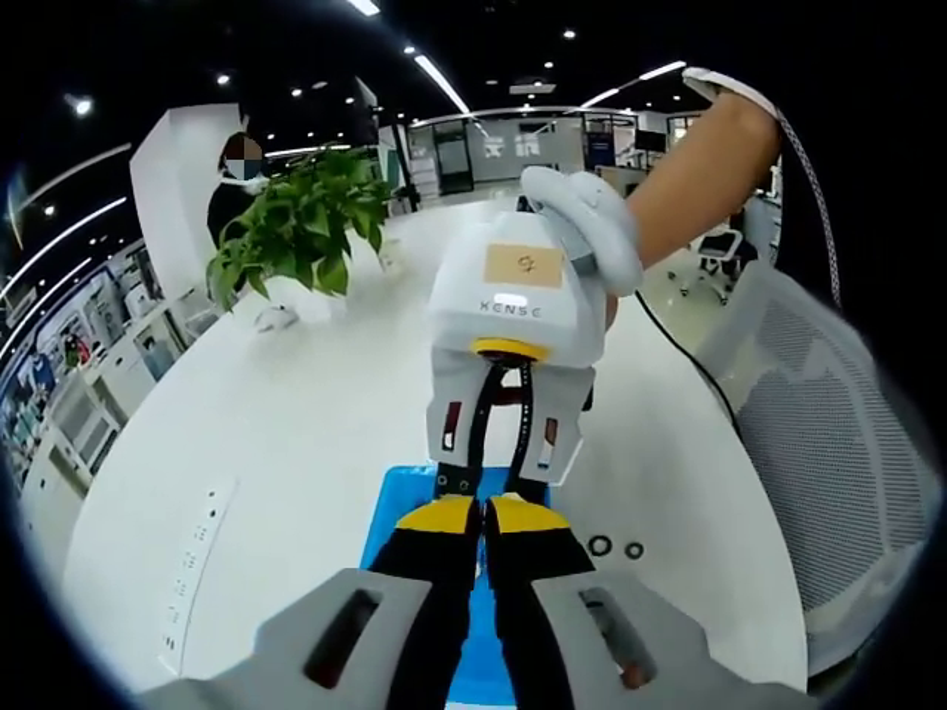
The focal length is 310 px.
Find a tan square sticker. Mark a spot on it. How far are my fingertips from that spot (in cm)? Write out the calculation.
Where the fingertips would meet: pixel (488, 503), depth ~ 11.6 cm
Tan square sticker: pixel (524, 265), depth ~ 10.1 cm
Forward = object depth - fingertip depth = 10.1 - 11.6 = -1.5 cm
Right of the fingertips ~ 1.2 cm
Down from the fingertips ~ -8.9 cm
Distance = sqrt(forward**2 + right**2 + down**2) = sqrt((-1.5)**2 + 1.2**2 + (-8.9)**2) = 9.1 cm
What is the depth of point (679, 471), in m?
0.231
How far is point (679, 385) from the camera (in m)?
0.315
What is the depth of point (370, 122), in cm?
127.7
